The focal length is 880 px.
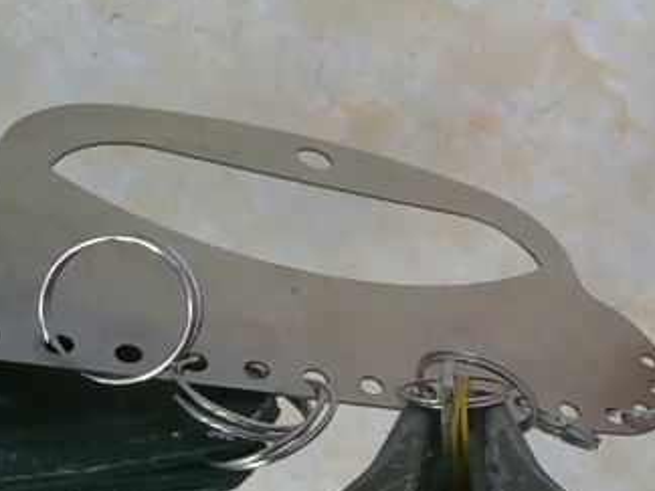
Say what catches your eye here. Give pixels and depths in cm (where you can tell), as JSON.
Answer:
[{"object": "yellow tag", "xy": [457, 399], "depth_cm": 13.2}, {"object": "keyring", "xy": [318, 411]}]

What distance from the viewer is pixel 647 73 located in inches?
14.06

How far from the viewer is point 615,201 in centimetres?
36.6

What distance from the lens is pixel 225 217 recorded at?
0.401 metres

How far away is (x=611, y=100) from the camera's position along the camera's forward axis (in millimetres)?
362

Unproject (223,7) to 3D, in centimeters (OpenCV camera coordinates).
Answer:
(-4.2, -10.1, 38.8)

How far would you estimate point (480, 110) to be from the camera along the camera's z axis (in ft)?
1.223

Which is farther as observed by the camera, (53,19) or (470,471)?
(53,19)

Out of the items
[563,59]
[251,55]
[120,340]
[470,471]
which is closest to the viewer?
[470,471]

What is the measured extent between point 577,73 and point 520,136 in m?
0.036

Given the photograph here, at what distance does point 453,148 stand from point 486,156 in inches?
0.57

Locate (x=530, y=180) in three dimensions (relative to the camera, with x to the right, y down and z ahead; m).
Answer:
(0.088, -0.028, 0.372)

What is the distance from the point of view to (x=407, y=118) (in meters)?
0.379

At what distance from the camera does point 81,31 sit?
1.315 feet

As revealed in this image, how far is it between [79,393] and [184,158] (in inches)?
10.34

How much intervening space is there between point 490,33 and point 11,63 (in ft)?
0.679

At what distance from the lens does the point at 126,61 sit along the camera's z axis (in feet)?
1.308

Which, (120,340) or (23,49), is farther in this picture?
(23,49)
